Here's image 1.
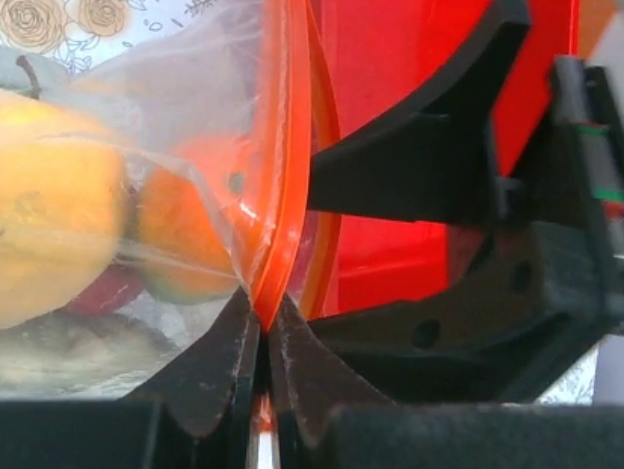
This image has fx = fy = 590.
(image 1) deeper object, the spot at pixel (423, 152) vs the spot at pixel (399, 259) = the spot at pixel (399, 259)
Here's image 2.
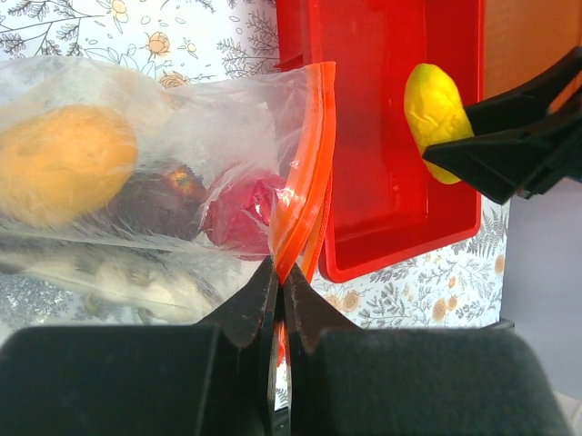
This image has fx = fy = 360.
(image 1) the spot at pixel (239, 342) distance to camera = 101 mm
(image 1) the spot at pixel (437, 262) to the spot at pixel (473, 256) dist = 320 mm
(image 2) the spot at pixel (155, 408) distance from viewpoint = 28 mm
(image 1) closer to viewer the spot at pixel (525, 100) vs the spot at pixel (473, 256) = the spot at pixel (473, 256)
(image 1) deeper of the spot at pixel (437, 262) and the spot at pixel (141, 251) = the spot at pixel (437, 262)
